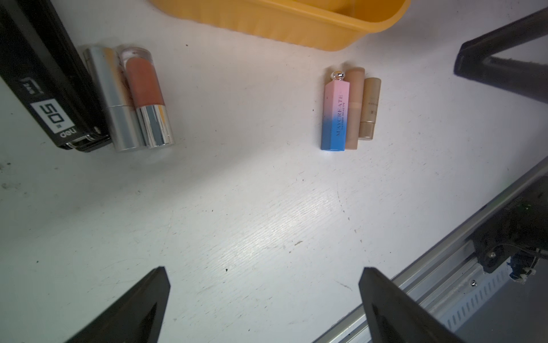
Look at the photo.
The three-part move needed to put the fingertips on the pink-blue lipstick at pixel [335, 115] is 0.068 metres right, 0.044 metres up and 0.143 metres forward.
In the plane at right angles to the fingers, the tool must move to align with the black stapler at pixel [44, 89] by 0.145 metres left and 0.075 metres up.
With the gripper as reference, the silver lipstick at pixel [112, 98] sits to the left.
The along-axis distance from the fingertips to the silver lipstick at pixel [112, 98] works out to 0.096 metres.
Along the tool axis, the black stapler at pixel [44, 89] sits beyond the tool tip by 0.069 metres.
